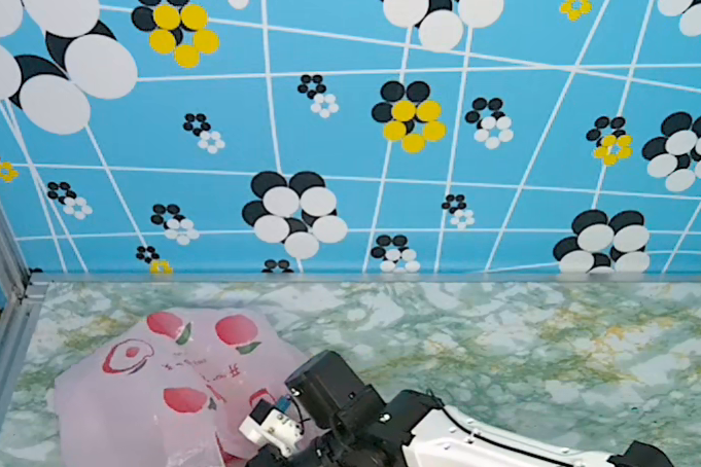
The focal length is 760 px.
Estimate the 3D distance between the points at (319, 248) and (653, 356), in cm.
54.1
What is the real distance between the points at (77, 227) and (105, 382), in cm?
42.1
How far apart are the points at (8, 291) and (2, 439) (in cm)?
31.7
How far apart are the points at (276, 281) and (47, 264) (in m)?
0.382
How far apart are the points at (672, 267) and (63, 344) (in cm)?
98.7
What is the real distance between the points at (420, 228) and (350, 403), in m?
0.543
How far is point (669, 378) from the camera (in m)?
1.103
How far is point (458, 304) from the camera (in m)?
1.200
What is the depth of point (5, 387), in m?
1.123
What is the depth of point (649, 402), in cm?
107.8
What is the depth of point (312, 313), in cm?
118.4
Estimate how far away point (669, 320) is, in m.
1.176
